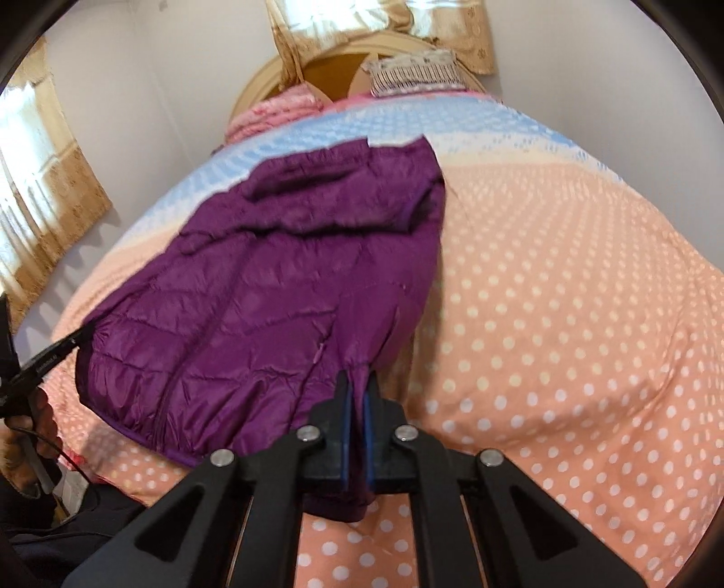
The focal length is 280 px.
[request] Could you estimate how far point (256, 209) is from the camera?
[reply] 38.8 centimeters.
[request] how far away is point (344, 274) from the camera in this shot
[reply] The depth is 23.9 centimeters.
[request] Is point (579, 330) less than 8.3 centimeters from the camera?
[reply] no
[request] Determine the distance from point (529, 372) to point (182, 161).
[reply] I'd say 268.9 centimeters.
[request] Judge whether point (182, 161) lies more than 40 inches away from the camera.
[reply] yes
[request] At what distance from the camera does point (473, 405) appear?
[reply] 16.0 centimeters, roughly.
